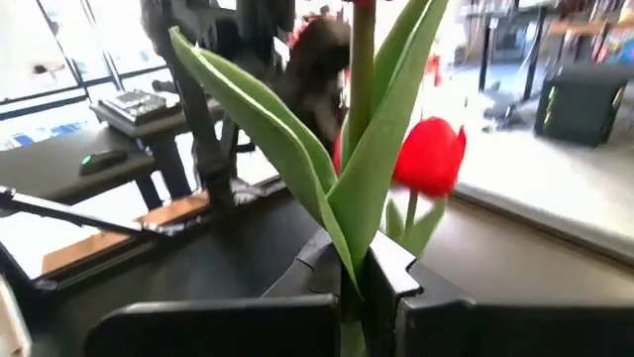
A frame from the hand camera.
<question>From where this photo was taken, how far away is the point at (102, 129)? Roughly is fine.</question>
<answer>About 46 inches from the camera.</answer>
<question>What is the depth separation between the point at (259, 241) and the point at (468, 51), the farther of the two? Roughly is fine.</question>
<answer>The point at (468, 51) sits 132 inches further back.</answer>
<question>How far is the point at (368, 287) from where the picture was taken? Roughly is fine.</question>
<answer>3 inches or so.</answer>
